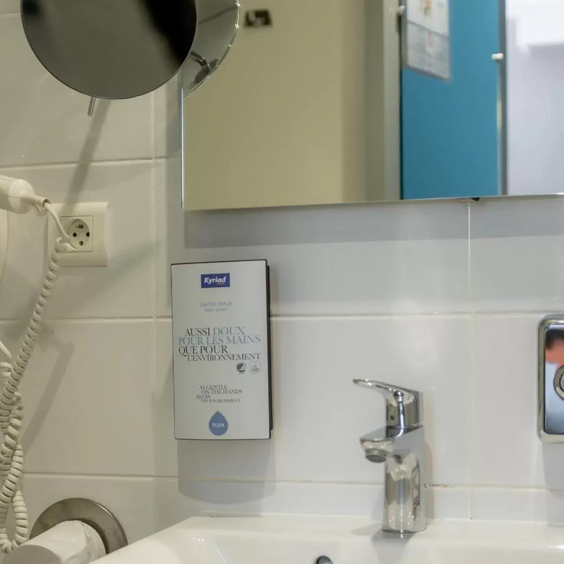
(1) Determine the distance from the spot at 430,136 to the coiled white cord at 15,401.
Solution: about 57 centimetres
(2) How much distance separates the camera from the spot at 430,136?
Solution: about 149 centimetres
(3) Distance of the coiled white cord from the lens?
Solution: about 155 centimetres
